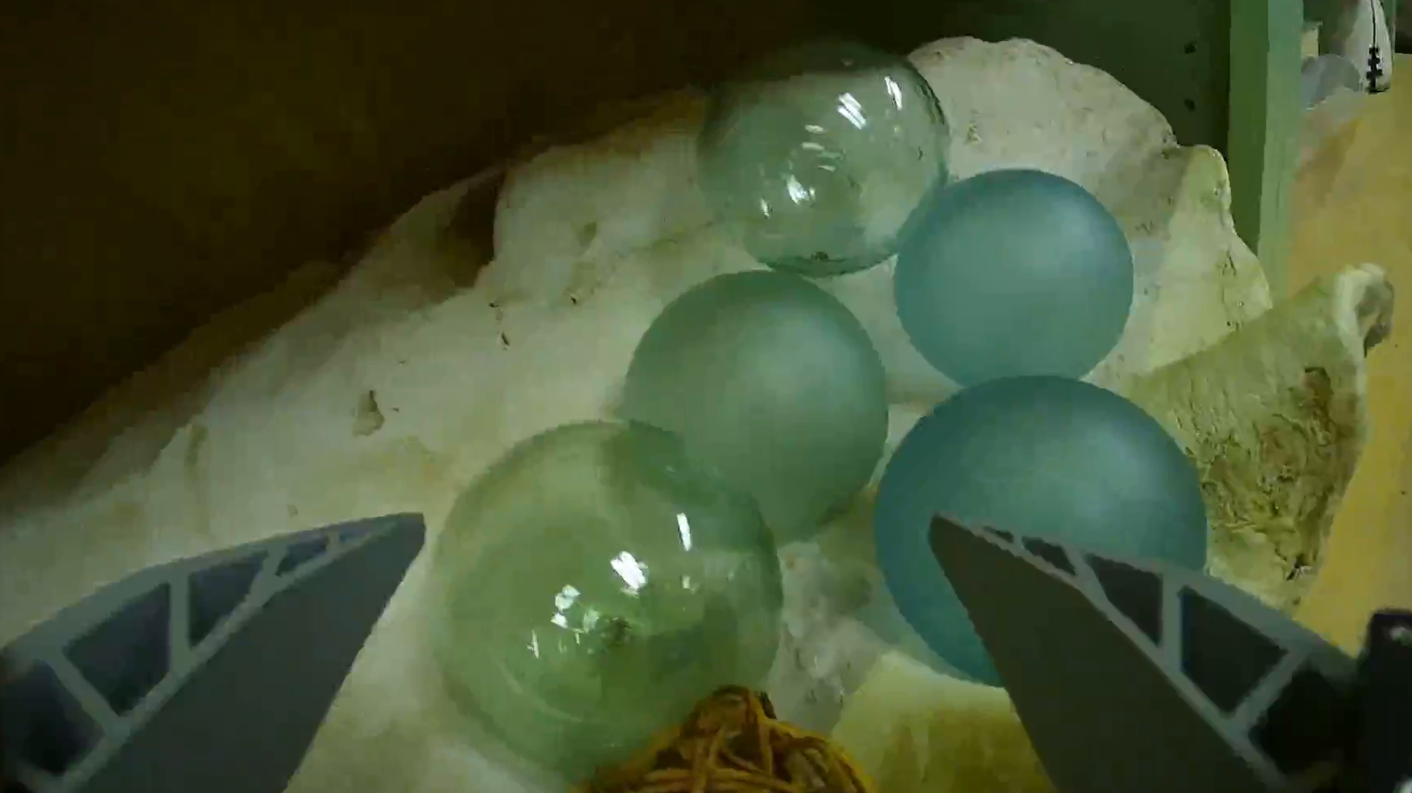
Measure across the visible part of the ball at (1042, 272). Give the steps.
Physical span ~ 9.2 cm
Edges: (894, 282), (1131, 267)
Apparent span = sqrt((1131 - 894)**2 + (282 - 267)**2) = 237 px
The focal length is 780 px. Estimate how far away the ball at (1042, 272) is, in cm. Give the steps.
Distance = focal length * physical span / apparent span = 780 * 9.2 / 237 = 30.3 cm
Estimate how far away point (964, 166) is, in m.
0.382
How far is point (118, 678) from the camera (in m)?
0.070
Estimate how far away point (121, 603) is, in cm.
7.3
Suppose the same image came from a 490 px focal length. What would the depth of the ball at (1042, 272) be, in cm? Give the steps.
Distance = focal length * physical span / apparent span = 490 * 9.2 / 237 = 19.0 cm
